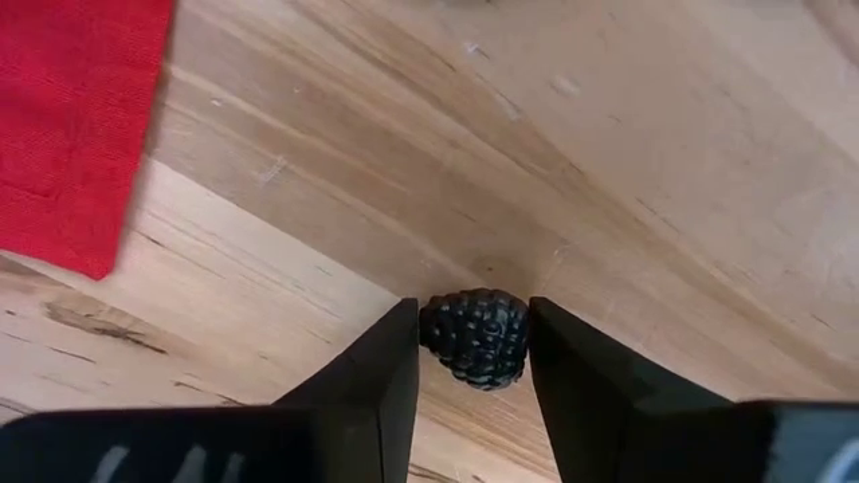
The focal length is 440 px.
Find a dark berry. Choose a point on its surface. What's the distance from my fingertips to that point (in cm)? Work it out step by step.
Where the fingertips would meet: at (480, 317), depth ≈ 10.9 cm
Dark berry: at (473, 340), depth ≈ 9.7 cm
Forward = object depth - fingertip depth = 9.7 - 10.9 = -1.2 cm
Right of the fingertips ≈ -0.3 cm
Down from the fingertips ≈ 0.3 cm
Straight-line distance = sqrt(forward^2 + right^2 + down^2) = sqrt((-1.2)^2 + (-0.3)^2 + 0.3^2) = 1.3 cm
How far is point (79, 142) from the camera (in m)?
0.093
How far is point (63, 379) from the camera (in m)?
0.120
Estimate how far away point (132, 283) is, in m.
0.108
